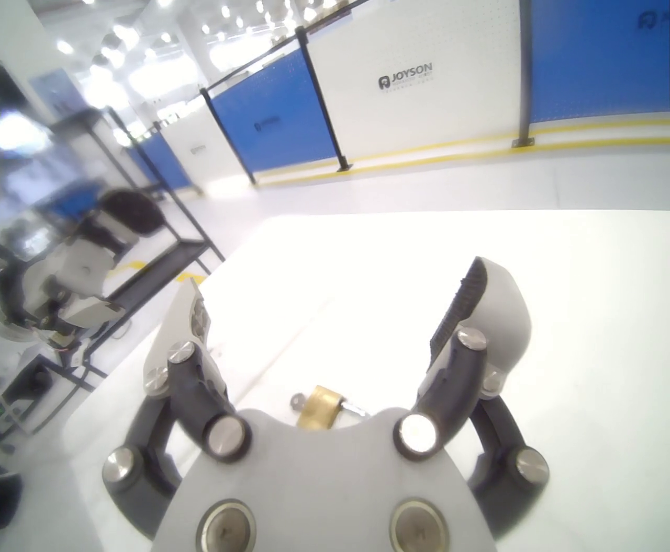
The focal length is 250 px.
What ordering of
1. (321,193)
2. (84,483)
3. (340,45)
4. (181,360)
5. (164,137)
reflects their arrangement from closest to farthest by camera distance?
(181,360) → (84,483) → (340,45) → (321,193) → (164,137)

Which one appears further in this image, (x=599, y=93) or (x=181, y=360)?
(x=599, y=93)

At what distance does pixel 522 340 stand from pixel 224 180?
4.219 m

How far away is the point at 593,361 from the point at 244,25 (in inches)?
142.30

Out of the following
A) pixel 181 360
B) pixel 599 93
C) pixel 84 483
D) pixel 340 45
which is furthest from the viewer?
pixel 340 45

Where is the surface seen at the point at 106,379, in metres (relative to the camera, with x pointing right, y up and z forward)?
(-0.392, -0.199, 0.416)

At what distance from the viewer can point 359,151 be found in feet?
7.671

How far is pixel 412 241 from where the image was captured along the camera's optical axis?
412 millimetres

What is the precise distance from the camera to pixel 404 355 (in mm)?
274

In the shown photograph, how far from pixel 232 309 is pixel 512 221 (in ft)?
1.534

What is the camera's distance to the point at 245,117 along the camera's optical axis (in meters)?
2.710

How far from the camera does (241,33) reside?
2544 mm

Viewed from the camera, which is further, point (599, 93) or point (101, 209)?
point (599, 93)

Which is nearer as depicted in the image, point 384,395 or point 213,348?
point 384,395

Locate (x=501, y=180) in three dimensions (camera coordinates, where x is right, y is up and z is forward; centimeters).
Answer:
(102.2, 51.4, 149.0)

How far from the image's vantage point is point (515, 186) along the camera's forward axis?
1.410 meters

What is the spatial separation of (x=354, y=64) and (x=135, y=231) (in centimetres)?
219.9

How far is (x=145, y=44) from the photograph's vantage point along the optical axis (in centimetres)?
298.5

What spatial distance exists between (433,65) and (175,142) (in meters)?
3.585

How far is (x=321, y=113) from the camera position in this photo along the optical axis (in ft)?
7.427

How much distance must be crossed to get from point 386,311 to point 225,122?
3.344m

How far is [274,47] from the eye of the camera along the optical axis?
2103 millimetres

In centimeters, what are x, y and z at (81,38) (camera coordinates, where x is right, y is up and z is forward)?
(-315.4, 284.7, 275.4)
